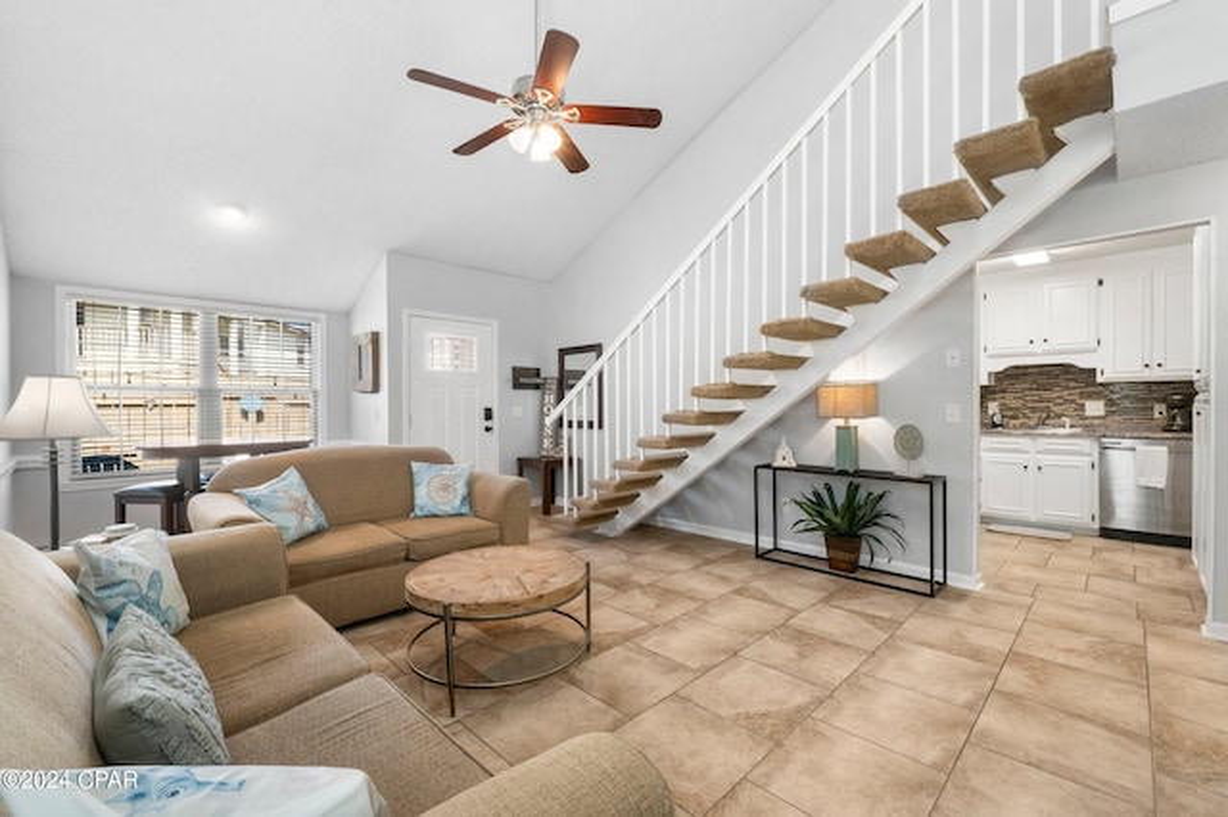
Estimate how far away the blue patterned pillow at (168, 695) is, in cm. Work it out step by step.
Endpoints: (133, 604), (133, 765)
Actual size ≈ 28.7 cm
Apparent size = 765 - 604 = 161 px
Focal length ≈ 550 px
Distance = focal length × actual size / apparent size = 550 × 28.7 / 161 = 98.0 cm
